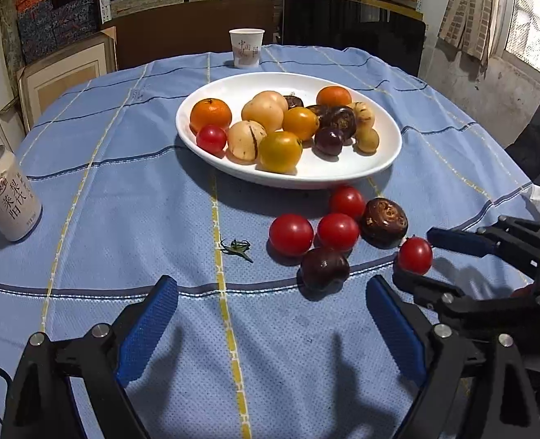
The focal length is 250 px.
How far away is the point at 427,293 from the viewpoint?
131 mm

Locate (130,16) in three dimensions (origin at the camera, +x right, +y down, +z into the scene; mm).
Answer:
(-699, -995, 800)

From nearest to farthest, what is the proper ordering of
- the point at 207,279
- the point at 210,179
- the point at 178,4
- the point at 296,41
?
the point at 207,279, the point at 210,179, the point at 178,4, the point at 296,41

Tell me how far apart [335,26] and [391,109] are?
111.8 cm

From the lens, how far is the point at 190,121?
247 mm

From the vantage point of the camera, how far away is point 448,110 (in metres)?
0.39

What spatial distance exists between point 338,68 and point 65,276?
63.1cm

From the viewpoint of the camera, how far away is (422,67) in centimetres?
134.2

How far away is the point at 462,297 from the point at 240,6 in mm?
1414

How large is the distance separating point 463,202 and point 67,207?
443mm

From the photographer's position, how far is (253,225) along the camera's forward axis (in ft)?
0.67

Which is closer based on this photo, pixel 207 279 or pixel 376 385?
pixel 376 385

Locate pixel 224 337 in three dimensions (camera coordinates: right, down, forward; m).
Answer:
(-0.029, 0.075, 0.145)

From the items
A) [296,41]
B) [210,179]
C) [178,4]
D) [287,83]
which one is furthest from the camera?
[296,41]

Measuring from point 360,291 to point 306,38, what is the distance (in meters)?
1.36

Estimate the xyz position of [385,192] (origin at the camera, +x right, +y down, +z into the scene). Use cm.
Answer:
(11.8, -2.7, 23.8)

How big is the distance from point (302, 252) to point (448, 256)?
14.3cm

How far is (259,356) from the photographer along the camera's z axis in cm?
13.8

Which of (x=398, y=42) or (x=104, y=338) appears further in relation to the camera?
(x=398, y=42)

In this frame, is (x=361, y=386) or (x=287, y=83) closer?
(x=361, y=386)

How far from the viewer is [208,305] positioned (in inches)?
6.24

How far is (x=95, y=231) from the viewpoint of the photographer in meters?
0.19

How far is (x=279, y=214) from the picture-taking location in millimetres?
213
